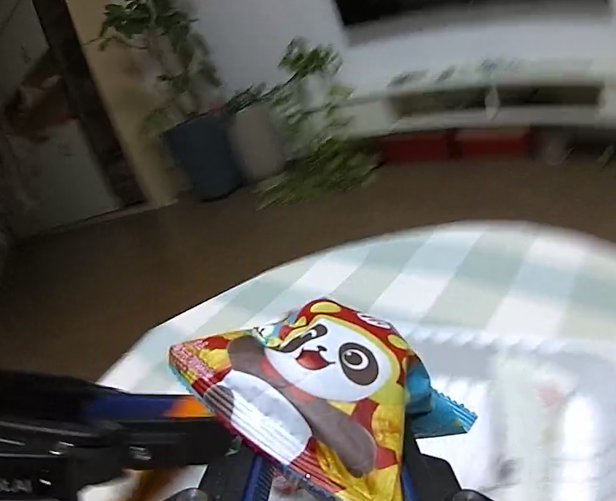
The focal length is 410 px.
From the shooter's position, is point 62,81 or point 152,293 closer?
point 152,293

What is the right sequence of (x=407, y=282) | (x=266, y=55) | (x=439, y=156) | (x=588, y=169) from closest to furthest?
(x=407, y=282)
(x=588, y=169)
(x=439, y=156)
(x=266, y=55)

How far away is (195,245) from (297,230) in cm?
61.7

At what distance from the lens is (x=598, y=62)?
1500mm

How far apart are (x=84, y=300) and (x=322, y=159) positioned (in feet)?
4.989

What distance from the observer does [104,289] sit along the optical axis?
2.089 m

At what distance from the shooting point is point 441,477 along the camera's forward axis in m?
0.073

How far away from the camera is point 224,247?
6.343 feet

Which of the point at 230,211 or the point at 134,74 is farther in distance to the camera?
the point at 134,74

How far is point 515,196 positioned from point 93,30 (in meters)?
2.925

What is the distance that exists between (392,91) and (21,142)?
12.378ft

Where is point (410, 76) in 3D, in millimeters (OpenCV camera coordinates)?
(512, -921, 1970)

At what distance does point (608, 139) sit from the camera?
1.547 meters

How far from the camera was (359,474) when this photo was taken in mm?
72

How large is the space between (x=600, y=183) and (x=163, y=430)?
6.032 ft

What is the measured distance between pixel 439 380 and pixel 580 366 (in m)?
0.094

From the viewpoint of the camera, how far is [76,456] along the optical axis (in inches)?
3.11

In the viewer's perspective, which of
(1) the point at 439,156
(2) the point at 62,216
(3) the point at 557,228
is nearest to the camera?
(3) the point at 557,228

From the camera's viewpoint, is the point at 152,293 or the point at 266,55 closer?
the point at 152,293

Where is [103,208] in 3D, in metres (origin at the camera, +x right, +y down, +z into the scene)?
(-1.850, -0.441, 3.403)

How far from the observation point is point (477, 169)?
5.939 feet

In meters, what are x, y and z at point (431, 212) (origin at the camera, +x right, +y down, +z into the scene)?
(0.488, -0.161, 1.586)

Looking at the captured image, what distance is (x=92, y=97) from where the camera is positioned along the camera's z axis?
2702 millimetres
